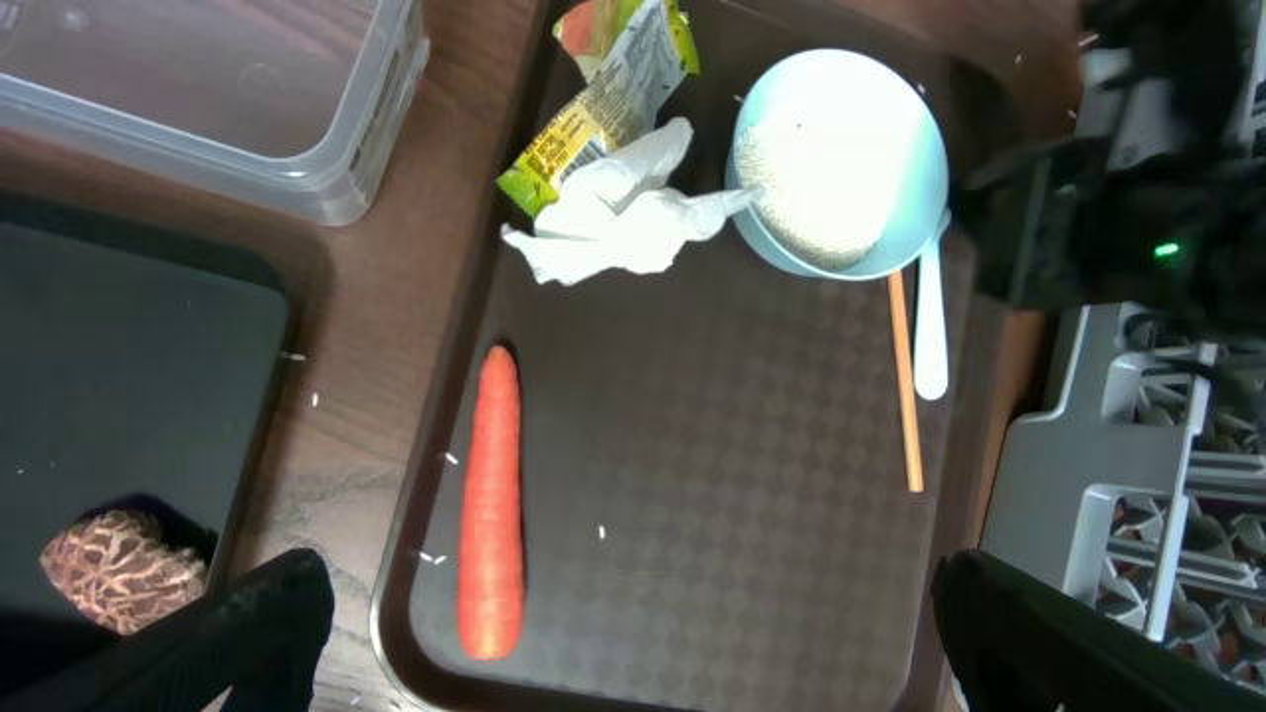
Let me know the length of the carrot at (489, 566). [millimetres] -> 139 millimetres.
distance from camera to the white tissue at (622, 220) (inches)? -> 12.1 inches.
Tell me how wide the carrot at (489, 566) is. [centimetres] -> 2.5 centimetres.
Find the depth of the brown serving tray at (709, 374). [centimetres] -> 34.3 centimetres.
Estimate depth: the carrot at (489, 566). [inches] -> 11.3 inches.
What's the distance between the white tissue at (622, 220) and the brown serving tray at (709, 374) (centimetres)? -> 9.4 centimetres.
